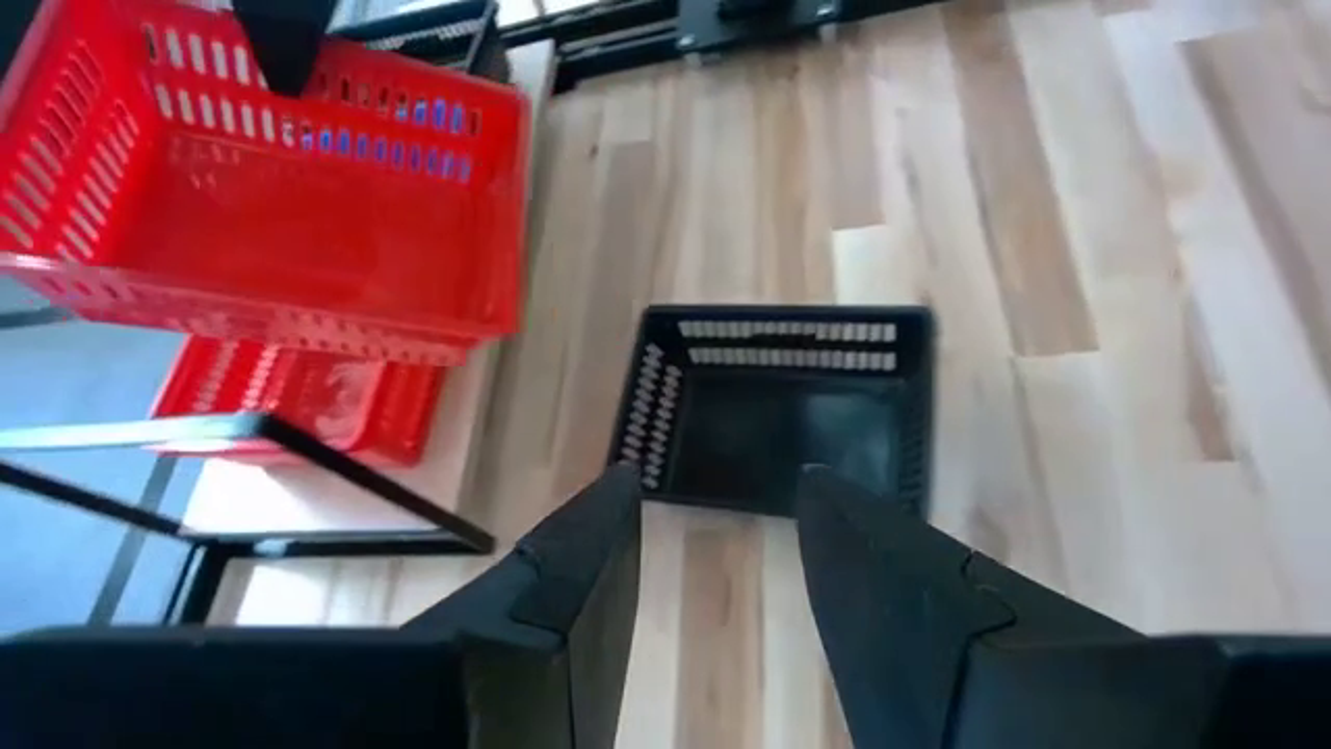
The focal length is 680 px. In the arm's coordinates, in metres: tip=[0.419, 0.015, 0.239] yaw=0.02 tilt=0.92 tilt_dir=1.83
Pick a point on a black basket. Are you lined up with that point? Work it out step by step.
Black basket: at (770, 388)
Going straight down, the gripper lands at: (854, 685)
Error right in the image ≈ -0.027 m
Error up in the image ≈ 0.164 m
Image right, in the arm's axes = (cos(yaw), sin(yaw)) = (cos(0.02), sin(0.02)) = (1.000, 0.020)
Image up, in the arm's axes = (-sin(yaw), cos(yaw)) = (-0.020, 1.000)
Move = error right · image right + error up · image up = -0.027 · (1.000, 0.020) + 0.164 · (-0.020, 1.000) = (-0.030, 0.163) m
Goal = tip + move = (0.419, 0.015) + (-0.030, 0.163) = (0.389, 0.178) m
Length of the move = √((-0.030)² + 0.163²) = 0.166 m
Lined up (within 0.02 m)? 0.166 ≥ 0.02, so no
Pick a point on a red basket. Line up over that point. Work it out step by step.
Red basket: at (219, 381)
Going straight down, the gripper lands at: (854, 685)
Error right in the image ≈ -0.337 m
Error up in the image ≈ 0.162 m
Image right, in the arm's axes = (cos(yaw), sin(yaw)) = (cos(0.02), sin(0.02)) = (1.000, 0.020)
Image up, in the arm's axes = (-sin(yaw), cos(yaw)) = (-0.020, 1.000)
Move = error right · image right + error up · image up = -0.337 · (1.000, 0.020) + 0.162 · (-0.020, 1.000) = (-0.340, 0.155) m
Goal = tip + move = (0.419, 0.015) + (-0.340, 0.155) = (0.079, 0.170) m
Length of the move = √((-0.340)² + 0.155²) = 0.374 m
Lined up to begin with (within 0.02 m)? 0.374 ≥ 0.02, so no
